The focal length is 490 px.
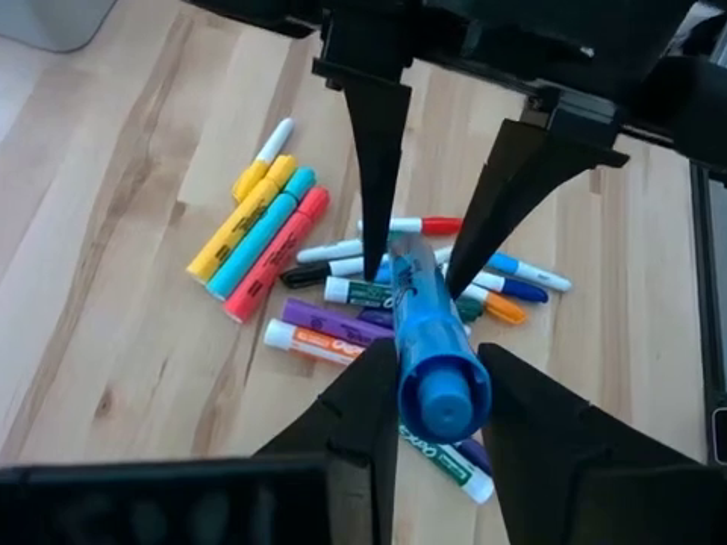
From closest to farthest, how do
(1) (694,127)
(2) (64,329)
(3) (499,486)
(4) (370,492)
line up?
1. (4) (370,492)
2. (3) (499,486)
3. (1) (694,127)
4. (2) (64,329)

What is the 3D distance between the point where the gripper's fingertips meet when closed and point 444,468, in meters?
0.25

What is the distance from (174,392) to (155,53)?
285 mm

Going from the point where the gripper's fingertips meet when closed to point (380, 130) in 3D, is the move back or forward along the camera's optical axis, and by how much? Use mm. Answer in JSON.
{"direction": "forward", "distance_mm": 45}

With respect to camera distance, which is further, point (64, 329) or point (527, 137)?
point (64, 329)

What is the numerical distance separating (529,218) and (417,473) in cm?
23.0

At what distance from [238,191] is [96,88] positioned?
0.487 ft

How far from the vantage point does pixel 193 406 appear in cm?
33.5

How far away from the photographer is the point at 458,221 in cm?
39.8

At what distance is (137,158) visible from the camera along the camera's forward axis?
0.39 meters

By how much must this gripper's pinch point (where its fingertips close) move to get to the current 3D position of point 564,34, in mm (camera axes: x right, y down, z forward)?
(35, -84, 19)

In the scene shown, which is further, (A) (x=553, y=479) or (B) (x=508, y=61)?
(B) (x=508, y=61)

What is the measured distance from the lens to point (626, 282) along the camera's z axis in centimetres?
41.0

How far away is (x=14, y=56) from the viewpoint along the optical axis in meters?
0.41

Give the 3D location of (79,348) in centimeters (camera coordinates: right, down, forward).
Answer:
(-18.8, 5.1, 33.9)

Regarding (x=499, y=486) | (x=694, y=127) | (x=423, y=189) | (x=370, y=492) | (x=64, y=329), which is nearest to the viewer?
(x=370, y=492)

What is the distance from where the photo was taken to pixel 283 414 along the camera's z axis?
1.116 feet

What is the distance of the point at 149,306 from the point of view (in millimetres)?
355

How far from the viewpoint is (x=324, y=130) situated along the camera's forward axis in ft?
1.39

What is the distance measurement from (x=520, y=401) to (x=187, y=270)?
0.33 meters

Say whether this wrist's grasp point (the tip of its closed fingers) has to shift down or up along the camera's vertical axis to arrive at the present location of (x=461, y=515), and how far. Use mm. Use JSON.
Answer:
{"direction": "down", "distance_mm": 147}

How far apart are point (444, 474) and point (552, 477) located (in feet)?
0.98

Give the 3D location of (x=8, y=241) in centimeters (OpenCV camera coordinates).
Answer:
(-24.7, -2.2, 35.8)

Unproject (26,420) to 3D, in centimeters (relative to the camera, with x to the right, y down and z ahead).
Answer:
(-21.1, 9.3, 32.1)

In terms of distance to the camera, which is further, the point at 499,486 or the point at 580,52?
the point at 580,52

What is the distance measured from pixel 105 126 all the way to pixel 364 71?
32.9 centimetres

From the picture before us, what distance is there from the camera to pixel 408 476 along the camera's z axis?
33.5 cm
